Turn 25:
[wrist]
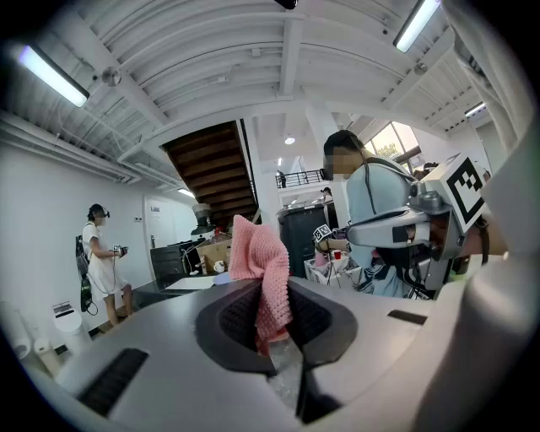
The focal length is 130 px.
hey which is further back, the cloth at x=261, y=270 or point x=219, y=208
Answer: point x=219, y=208
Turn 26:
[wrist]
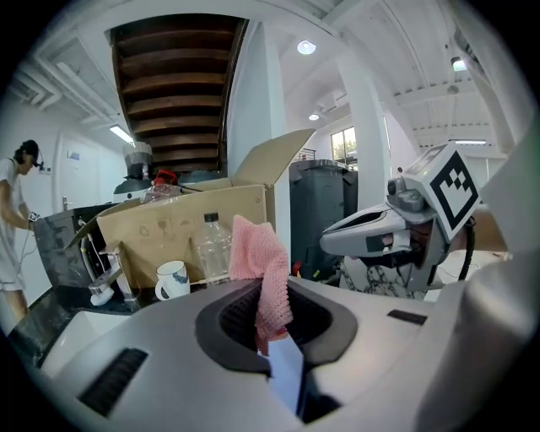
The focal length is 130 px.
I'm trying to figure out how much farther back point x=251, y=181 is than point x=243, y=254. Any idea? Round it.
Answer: 0.4 meters
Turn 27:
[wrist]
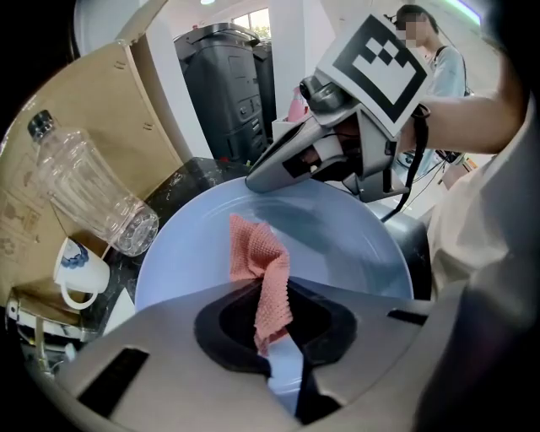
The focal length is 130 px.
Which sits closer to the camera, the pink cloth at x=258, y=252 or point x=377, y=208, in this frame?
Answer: the pink cloth at x=258, y=252
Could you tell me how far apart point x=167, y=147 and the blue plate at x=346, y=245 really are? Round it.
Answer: 0.4 meters
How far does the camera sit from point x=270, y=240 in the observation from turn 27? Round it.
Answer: 0.1 meters
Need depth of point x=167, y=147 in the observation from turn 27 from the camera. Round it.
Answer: 0.2 meters
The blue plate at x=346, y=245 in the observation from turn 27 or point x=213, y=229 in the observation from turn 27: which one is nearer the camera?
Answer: the blue plate at x=346, y=245 in the observation from turn 27
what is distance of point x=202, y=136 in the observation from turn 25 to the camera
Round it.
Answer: 1.7 meters
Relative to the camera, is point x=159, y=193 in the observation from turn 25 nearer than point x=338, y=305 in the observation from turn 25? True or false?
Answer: false
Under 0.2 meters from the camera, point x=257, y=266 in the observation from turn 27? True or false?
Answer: true
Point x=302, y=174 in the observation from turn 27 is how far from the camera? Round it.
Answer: 0.1 meters
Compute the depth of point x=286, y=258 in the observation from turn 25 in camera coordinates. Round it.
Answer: 0.1 meters
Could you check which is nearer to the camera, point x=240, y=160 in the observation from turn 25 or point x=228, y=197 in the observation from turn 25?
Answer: point x=240, y=160 in the observation from turn 25
